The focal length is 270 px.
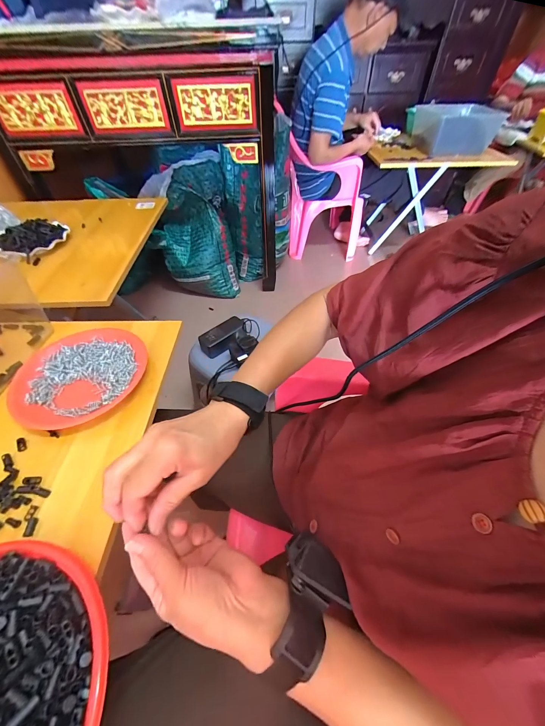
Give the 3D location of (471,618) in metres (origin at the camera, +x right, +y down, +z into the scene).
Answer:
(0.123, 0.158, 0.169)

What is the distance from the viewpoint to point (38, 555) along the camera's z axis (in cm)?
27.7

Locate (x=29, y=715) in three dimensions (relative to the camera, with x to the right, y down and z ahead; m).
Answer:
(-0.183, 0.265, 0.206)

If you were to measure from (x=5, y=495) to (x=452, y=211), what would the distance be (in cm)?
272.1

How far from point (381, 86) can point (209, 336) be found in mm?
1932

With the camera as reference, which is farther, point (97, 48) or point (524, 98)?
point (524, 98)

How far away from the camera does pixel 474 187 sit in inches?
73.55

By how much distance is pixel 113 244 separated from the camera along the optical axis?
1.036m

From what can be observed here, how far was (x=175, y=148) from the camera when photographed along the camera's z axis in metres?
1.113

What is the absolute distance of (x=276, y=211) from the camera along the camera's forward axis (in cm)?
128.1

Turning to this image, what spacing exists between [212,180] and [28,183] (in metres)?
0.699

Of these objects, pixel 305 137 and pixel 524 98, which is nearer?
pixel 305 137

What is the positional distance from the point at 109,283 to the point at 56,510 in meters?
1.107

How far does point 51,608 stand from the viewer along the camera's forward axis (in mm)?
254

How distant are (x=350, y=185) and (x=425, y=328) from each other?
1463mm

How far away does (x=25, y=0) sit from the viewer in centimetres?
76.5

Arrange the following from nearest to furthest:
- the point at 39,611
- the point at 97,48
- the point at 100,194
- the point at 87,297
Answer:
the point at 39,611, the point at 97,48, the point at 100,194, the point at 87,297

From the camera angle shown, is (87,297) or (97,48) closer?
(97,48)

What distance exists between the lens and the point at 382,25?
1033mm

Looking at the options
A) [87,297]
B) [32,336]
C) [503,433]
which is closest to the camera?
[503,433]

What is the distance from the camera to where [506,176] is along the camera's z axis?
175.1 centimetres

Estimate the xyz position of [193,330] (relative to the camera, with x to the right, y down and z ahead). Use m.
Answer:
(-0.391, -0.161, 1.365)

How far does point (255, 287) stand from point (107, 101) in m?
0.851
